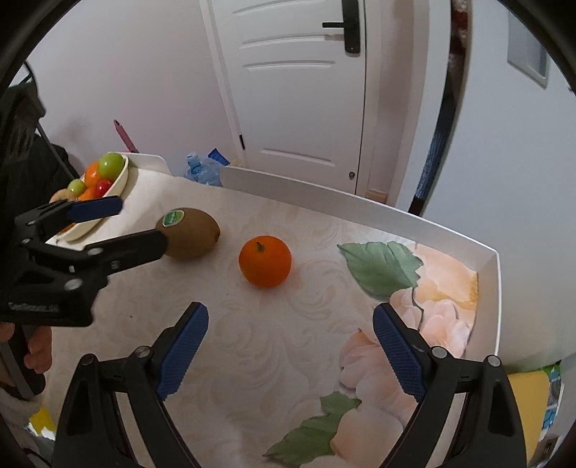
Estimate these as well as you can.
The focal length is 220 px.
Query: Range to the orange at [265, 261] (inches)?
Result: 5.8
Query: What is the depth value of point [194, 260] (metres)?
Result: 0.185
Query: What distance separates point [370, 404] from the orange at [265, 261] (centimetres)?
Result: 11.9
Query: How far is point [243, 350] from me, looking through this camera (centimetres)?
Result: 13.8
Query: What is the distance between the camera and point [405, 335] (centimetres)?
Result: 7.8
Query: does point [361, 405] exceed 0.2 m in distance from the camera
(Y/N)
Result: N.
